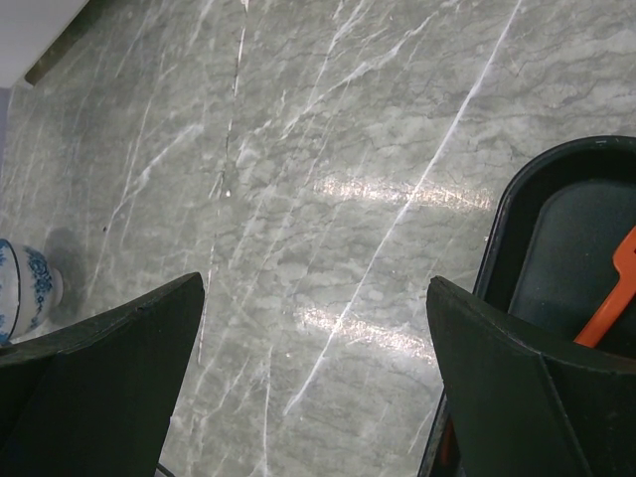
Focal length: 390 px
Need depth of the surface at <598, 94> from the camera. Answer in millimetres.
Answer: Maybe 184 millimetres.
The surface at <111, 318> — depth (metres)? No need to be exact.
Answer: Depth: 0.10 metres.
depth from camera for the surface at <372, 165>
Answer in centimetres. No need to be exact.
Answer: Maybe 25 centimetres.
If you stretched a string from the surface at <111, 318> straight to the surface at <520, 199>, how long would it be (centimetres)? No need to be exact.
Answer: Best guess: 17 centimetres.
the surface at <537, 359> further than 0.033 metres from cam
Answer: yes
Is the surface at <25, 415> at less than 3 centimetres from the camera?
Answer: no
